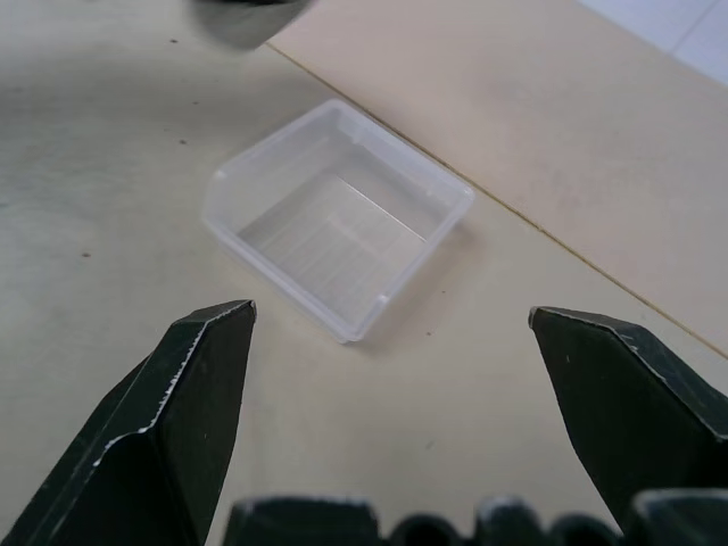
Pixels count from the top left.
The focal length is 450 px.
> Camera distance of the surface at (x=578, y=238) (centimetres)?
31.8cm
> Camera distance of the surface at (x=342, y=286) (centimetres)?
24.9cm
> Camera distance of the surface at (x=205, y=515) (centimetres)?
7.0cm
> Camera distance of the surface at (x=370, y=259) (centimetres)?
26.8cm
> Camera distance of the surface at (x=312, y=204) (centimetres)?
28.1cm
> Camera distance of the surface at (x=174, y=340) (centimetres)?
7.2cm
